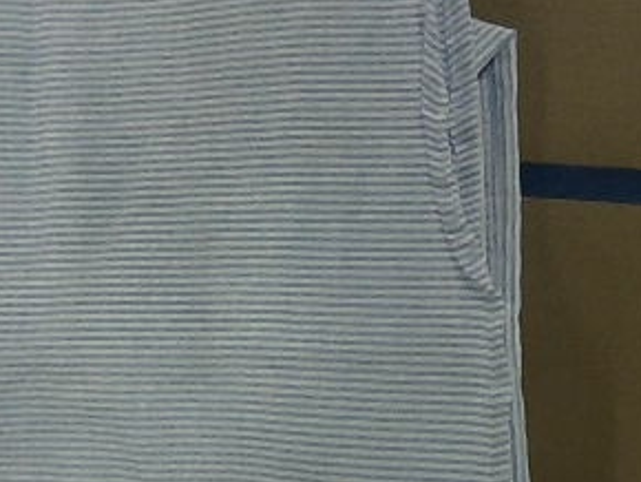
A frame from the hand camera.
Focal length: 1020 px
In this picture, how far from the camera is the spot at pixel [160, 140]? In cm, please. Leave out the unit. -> 31.2
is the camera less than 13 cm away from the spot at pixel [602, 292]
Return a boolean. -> false
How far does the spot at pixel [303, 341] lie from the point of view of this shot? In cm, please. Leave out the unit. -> 29.7
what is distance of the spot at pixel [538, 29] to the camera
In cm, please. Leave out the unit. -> 29.3
